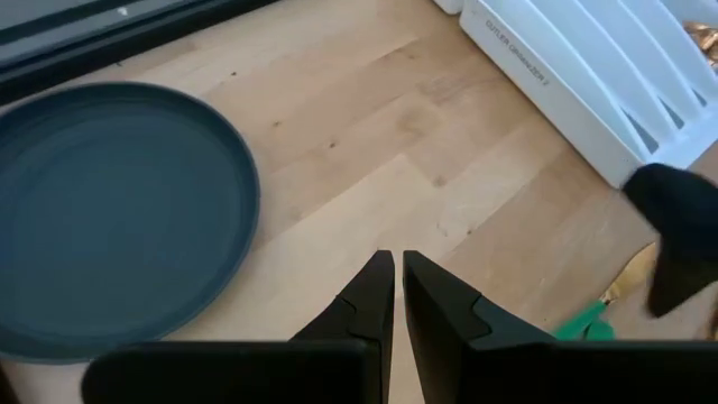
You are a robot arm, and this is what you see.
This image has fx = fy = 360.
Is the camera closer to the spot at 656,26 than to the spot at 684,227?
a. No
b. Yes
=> a
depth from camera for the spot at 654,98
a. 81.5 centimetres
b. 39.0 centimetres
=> b
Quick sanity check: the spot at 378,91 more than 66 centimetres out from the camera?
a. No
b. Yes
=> a
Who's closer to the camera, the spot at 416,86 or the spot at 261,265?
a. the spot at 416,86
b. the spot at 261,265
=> b
